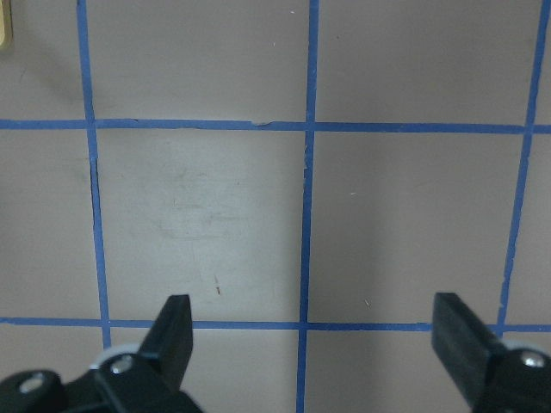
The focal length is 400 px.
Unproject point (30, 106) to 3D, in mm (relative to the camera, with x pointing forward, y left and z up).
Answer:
(430, 270, 106)

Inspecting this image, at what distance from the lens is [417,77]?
425 millimetres

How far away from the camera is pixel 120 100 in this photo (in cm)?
42.9

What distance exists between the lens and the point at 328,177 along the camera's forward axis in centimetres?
44.7

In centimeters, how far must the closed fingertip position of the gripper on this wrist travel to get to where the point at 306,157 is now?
29.8

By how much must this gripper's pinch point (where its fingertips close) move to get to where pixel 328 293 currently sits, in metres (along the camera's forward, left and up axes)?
(0.317, -0.043, -0.066)

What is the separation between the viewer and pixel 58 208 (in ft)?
1.486

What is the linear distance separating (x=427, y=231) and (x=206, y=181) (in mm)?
257

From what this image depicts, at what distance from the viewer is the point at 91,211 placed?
0.454 meters

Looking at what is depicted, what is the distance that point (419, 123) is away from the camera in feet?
1.427

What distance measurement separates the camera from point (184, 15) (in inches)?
16.20

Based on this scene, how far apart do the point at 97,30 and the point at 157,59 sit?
0.067 meters

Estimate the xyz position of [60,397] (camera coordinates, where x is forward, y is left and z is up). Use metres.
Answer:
(0.094, 0.052, -0.045)

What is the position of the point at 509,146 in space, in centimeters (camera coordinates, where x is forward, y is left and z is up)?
(44.0, -24.8, 6.4)

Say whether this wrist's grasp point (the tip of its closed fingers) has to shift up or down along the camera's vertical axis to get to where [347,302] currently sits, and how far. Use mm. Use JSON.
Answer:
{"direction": "down", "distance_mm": 77}

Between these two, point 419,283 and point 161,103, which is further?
point 419,283

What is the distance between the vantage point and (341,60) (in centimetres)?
42.1

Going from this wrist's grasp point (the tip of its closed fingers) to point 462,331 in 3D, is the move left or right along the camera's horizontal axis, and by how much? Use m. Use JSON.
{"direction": "right", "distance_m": 0.042}

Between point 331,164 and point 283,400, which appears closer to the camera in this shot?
point 331,164

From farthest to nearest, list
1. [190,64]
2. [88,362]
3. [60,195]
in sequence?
[88,362] > [60,195] > [190,64]

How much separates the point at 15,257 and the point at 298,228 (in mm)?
330

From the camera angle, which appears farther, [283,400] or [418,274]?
[283,400]

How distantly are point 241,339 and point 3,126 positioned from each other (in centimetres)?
35.8

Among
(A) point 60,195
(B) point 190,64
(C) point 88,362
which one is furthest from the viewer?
(C) point 88,362

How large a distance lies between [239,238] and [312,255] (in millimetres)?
86

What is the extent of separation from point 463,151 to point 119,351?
46.5 cm

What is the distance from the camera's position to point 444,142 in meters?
0.439
